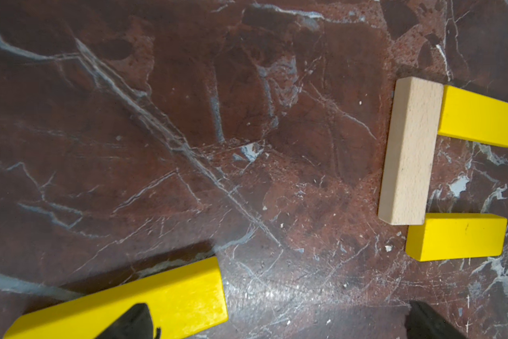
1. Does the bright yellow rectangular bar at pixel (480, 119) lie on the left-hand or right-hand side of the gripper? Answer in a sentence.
In the photo, the bright yellow rectangular bar at pixel (480, 119) is found to the right of the gripper.
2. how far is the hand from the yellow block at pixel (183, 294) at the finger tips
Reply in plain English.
Distance from the fingertips to the yellow block at pixel (183, 294): 61 millimeters.
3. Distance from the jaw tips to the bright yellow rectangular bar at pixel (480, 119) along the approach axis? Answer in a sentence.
Looking down the gripper's axis, the fingertips are behind the bright yellow rectangular bar at pixel (480, 119) by 122 millimeters.
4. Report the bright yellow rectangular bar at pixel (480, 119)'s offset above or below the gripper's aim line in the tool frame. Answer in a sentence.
From the hand camera's perspective, the bright yellow rectangular bar at pixel (480, 119) is offset from the gripper centerline by 29 millimeters up.
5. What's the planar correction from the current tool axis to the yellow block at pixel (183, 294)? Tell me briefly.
Move 47 millimeters left and 25 millimeters down.
